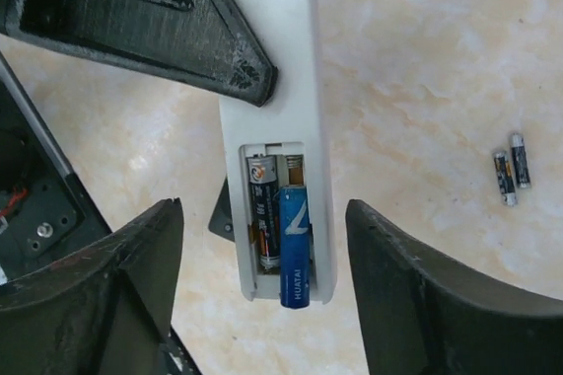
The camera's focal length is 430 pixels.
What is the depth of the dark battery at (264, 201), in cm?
16.1
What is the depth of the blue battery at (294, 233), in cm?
15.0
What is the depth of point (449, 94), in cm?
35.1
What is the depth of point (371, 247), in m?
0.109
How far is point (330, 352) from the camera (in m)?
0.354
